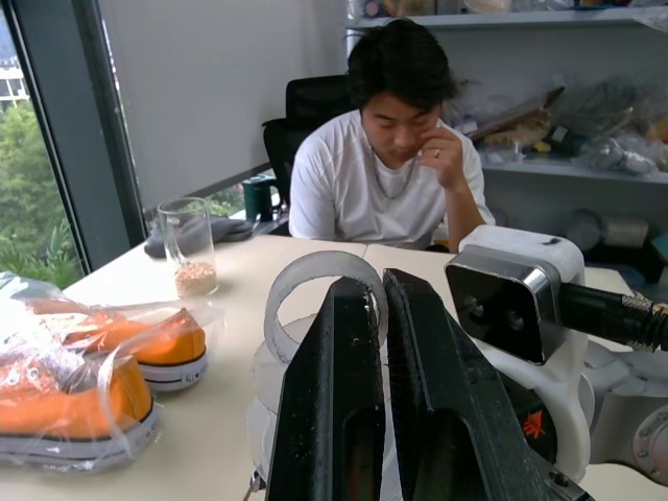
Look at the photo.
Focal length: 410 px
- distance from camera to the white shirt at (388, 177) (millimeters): 952
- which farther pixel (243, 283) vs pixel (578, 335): pixel (243, 283)
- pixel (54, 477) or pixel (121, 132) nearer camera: pixel (54, 477)
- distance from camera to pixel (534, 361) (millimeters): 155
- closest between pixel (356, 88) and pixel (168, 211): pixel (168, 211)
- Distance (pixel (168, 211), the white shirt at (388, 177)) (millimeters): 543
